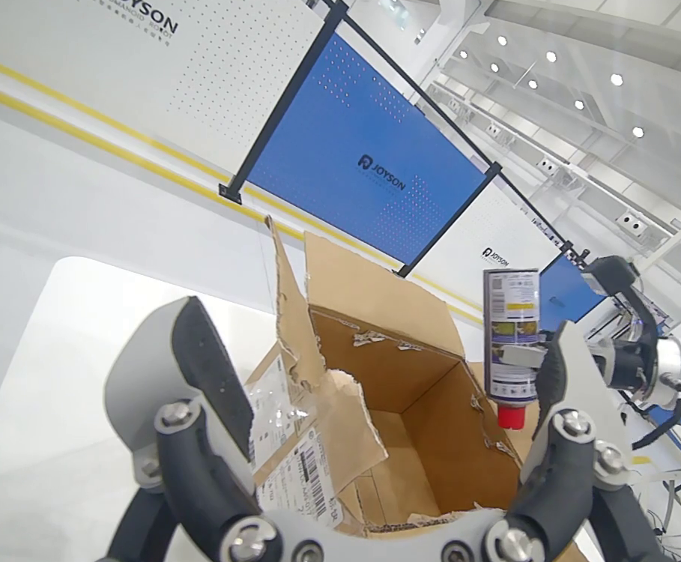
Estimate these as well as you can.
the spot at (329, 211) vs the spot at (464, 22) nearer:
The spot at (329, 211)
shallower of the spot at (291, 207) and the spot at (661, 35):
The spot at (291, 207)
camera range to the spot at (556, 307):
3.74 metres
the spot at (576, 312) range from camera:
3.87 metres
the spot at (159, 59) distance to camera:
1.81 metres
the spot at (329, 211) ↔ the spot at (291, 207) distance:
0.25 metres
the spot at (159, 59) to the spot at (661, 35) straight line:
7.91 metres
